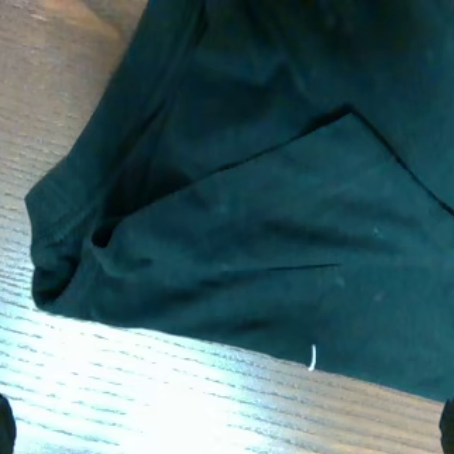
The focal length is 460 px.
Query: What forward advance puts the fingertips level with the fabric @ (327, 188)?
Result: Around 0.127 m
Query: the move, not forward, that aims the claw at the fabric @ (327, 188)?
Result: Right: 0.045 m, then up: 0.008 m
